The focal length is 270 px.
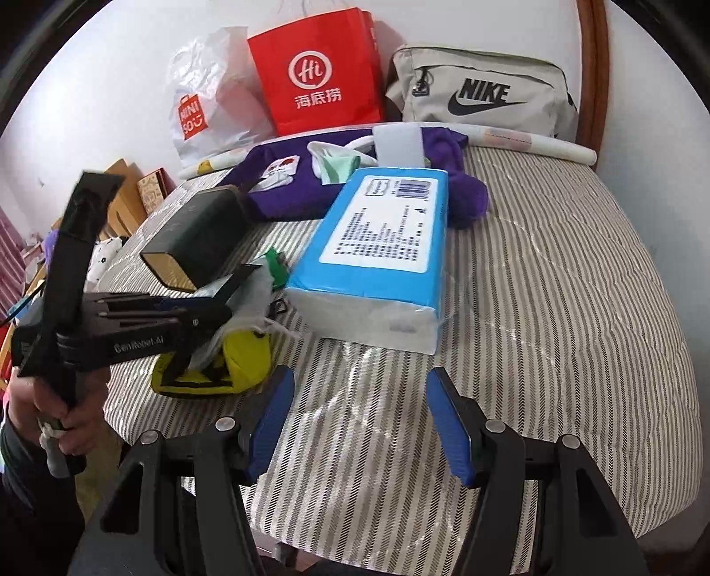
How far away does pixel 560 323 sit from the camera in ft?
0.564

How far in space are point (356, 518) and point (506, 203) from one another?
332 mm

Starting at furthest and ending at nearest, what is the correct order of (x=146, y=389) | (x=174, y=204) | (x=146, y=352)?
(x=174, y=204) > (x=146, y=389) > (x=146, y=352)

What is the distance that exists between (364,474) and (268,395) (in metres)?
0.090

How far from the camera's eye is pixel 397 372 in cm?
17.5

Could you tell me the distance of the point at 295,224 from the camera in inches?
11.84

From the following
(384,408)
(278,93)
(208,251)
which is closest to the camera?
(384,408)

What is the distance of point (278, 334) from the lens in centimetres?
20.9

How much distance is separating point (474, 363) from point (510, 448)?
112mm

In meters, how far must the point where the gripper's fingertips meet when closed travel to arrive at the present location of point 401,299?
0.043

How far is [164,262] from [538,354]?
344 millimetres

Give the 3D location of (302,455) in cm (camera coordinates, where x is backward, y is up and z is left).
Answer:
(-15.0, -9.8, 3.7)

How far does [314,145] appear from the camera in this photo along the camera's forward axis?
0.311 metres

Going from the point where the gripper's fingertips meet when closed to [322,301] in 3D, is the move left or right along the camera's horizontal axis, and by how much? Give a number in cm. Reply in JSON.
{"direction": "left", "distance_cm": 2.3}

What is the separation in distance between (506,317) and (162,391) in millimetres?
278

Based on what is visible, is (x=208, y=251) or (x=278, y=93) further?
(x=278, y=93)

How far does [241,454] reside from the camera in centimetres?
6.5

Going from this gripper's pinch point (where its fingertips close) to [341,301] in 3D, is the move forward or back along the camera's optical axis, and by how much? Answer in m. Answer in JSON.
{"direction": "forward", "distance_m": 0.022}

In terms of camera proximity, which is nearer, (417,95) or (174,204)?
(417,95)

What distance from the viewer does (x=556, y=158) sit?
342mm

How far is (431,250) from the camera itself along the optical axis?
0.155m

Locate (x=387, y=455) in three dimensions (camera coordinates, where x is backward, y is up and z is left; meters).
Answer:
(-0.144, -0.093, -0.016)

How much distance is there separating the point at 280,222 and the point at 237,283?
12.0 centimetres

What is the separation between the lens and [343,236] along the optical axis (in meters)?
0.173

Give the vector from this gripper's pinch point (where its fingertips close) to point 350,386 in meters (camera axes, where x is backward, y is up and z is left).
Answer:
(-0.046, -0.020, 0.008)

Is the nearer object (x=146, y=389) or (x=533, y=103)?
(x=146, y=389)

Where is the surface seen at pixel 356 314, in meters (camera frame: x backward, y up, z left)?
(-0.157, -0.008, 0.003)
